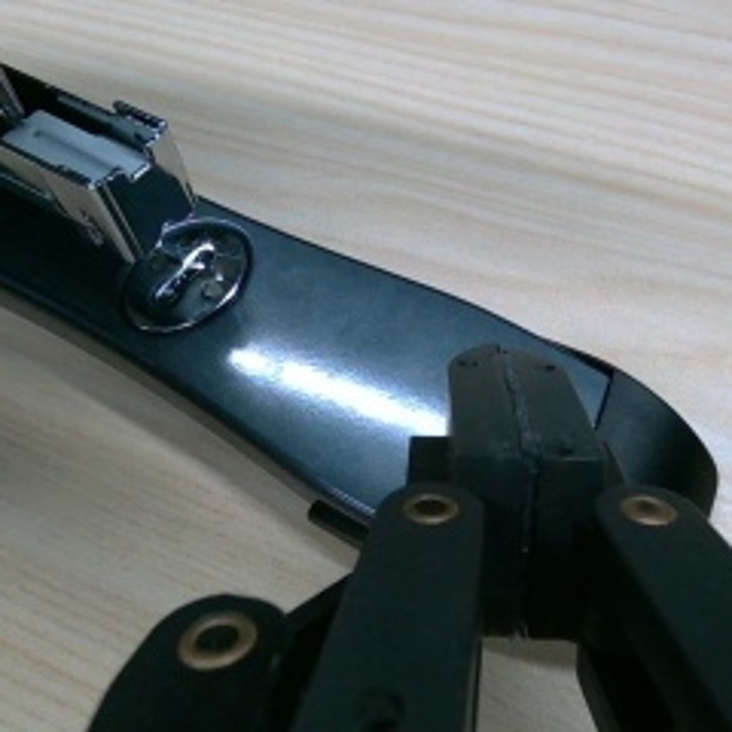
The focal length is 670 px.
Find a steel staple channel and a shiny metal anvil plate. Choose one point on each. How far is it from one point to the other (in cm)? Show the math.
Steel staple channel: pixel (86, 163), depth ≈ 11.3 cm
Shiny metal anvil plate: pixel (187, 276), depth ≈ 12.6 cm
Offset in the image plane ≈ 2.2 cm
Depth offset = 12.6 − 11.3 = 1.3 cm
Total distance = √(offset in the image plane² + depth offset²) = √(2.2² + 1.3²) = 2.6 cm
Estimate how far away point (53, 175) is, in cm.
11.5
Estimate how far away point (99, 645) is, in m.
0.112
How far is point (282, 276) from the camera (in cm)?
13.1
